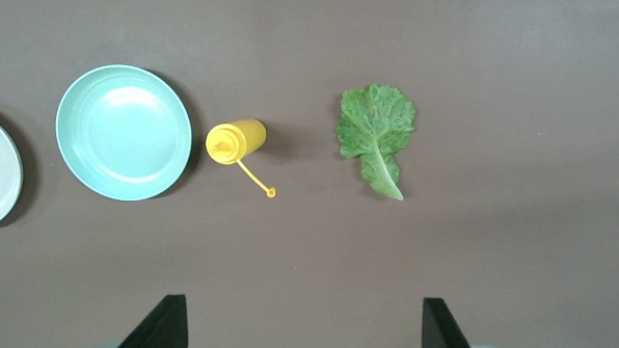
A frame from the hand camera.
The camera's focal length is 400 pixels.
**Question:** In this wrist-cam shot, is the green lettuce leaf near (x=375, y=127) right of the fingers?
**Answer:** Yes

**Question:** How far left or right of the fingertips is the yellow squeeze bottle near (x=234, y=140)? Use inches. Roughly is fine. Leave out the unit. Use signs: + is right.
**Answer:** -4

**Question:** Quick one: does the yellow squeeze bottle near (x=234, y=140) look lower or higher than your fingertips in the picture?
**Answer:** Higher

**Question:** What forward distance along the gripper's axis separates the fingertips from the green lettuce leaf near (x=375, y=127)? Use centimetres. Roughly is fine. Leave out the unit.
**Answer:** 43

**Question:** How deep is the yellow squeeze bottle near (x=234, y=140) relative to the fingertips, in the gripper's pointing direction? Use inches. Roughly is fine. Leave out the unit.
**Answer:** 12

